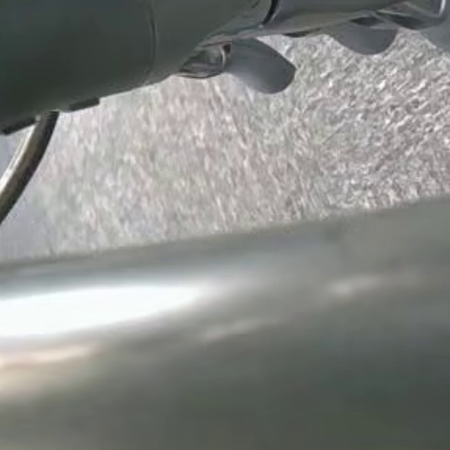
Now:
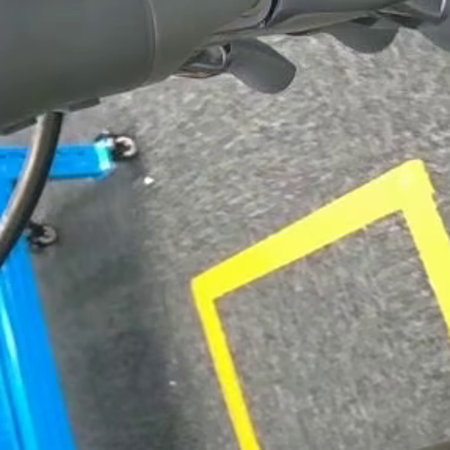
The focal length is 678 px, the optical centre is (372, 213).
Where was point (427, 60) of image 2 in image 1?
out of view
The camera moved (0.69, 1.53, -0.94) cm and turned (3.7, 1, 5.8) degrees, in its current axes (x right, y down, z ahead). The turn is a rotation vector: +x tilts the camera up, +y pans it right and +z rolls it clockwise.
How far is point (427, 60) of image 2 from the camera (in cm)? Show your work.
Match in image 1: out of view, so can't triangulate
Estimated depth ≈ 78.3 cm
